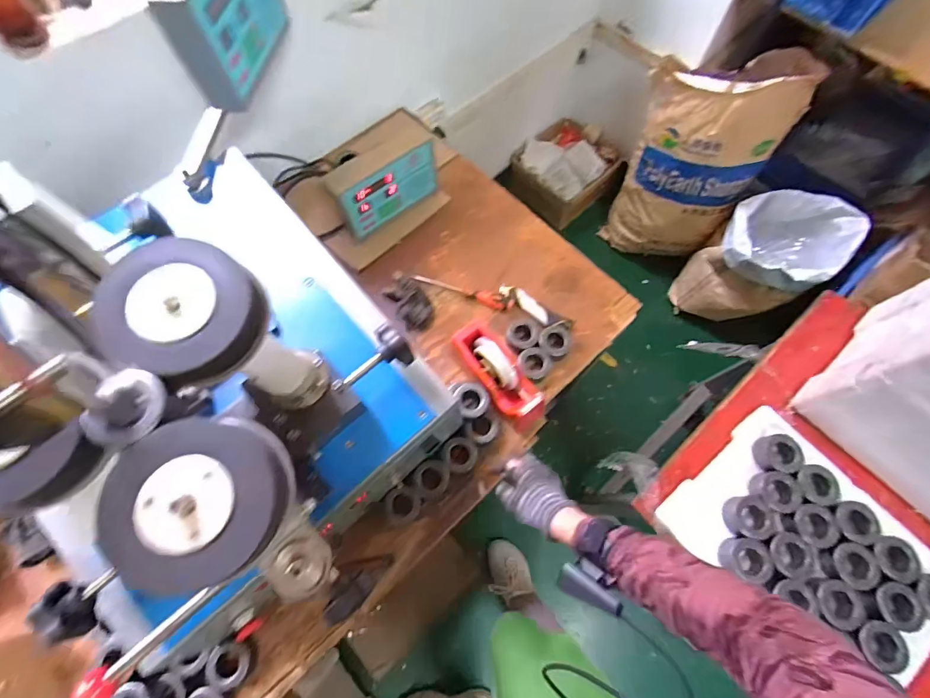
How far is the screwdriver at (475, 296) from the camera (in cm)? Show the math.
Edge pixels: (409, 277), (511, 305)
Actual size parallel to the image plane ≈ 21.8 cm
Size in the image = √((511 − 409)² + (305 − 277)²) = 106 px
Focal length ≈ 420 px
Depth = focal length × actual size ÷ size in the image = 420 × 21.8 ÷ 106 = 86.4 cm
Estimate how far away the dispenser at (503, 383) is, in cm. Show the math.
Edge pixels: (463, 327), (536, 422)
Actual size parallel to the image plane ≈ 21.6 cm
Size in the image = √((536 − 463)² + (422 − 327)²) = 120 px
Depth = focal length × actual size ÷ size in the image = 420 × 21.6 ÷ 120 = 75.6 cm
